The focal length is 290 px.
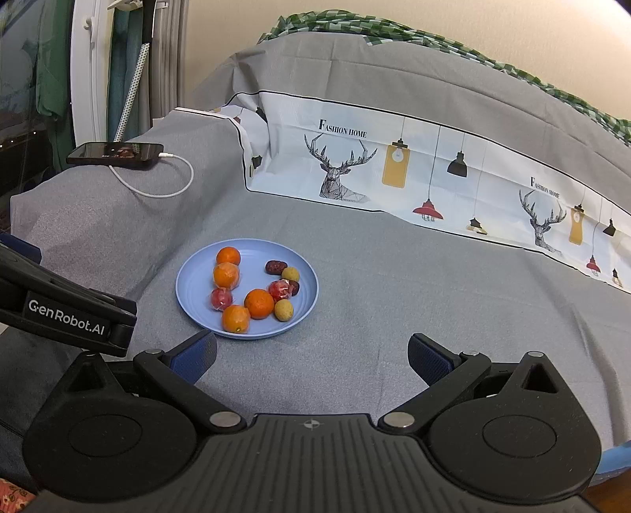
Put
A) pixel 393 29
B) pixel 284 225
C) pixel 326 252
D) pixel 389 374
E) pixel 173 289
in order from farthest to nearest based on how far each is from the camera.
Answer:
pixel 393 29, pixel 284 225, pixel 326 252, pixel 173 289, pixel 389 374

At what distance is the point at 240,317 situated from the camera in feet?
1.093

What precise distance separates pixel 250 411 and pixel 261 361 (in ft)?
0.211

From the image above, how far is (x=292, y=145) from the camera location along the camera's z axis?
0.718m

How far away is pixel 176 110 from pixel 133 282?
462 millimetres

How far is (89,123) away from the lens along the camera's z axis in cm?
78.4

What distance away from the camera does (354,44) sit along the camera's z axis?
24.76 inches

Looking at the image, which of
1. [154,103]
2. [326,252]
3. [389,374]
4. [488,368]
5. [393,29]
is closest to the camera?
[488,368]

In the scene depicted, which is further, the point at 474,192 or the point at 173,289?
the point at 474,192

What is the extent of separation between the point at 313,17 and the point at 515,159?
722 millimetres

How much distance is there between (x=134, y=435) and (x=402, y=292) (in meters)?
0.448

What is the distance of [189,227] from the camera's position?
467 mm

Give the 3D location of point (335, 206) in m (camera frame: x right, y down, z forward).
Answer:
(0.050, -0.131, 0.660)

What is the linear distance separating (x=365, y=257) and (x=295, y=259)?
137 mm

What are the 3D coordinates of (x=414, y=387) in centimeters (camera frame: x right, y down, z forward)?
(11.9, 14.6, 31.5)

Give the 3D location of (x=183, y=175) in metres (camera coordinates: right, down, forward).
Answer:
(-0.207, -0.142, 0.422)

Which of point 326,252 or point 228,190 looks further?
point 228,190

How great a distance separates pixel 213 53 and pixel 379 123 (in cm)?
70.1

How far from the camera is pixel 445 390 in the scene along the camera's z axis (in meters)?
0.068

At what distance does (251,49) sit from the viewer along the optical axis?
66.6 cm

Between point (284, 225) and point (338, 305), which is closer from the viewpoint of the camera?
point (338, 305)

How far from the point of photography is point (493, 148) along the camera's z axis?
638mm

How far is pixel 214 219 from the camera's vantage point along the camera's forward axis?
0.543 m
